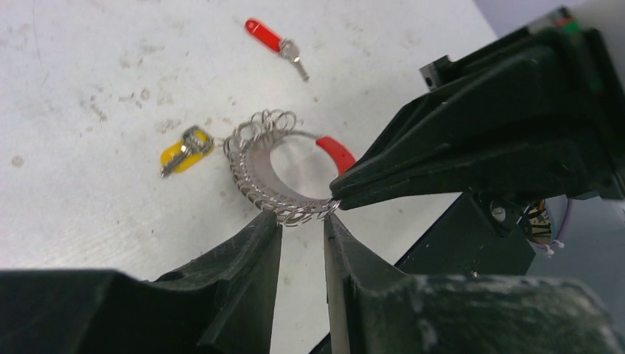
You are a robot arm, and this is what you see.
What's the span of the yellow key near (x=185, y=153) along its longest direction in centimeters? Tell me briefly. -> 4.9 cm, roughly.
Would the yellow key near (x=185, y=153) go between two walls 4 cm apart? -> yes
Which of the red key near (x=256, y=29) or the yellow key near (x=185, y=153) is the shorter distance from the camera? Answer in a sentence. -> The yellow key is in front.
